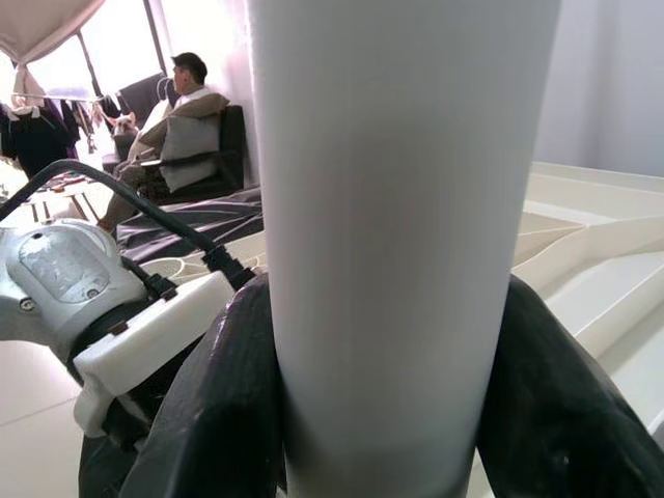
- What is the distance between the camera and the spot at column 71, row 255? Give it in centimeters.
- Looks like 18.1 cm.
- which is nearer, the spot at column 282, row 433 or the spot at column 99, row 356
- the spot at column 282, row 433
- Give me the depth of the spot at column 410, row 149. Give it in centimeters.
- It's about 5.6 cm away.
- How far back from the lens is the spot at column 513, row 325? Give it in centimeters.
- Approximately 6.3 cm.
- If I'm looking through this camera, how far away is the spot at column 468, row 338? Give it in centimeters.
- Approximately 5.7 cm.
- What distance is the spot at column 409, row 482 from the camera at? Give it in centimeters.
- 6.1 cm from the camera.
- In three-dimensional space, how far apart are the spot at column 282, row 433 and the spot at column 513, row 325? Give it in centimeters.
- It comes to 3.9 cm.
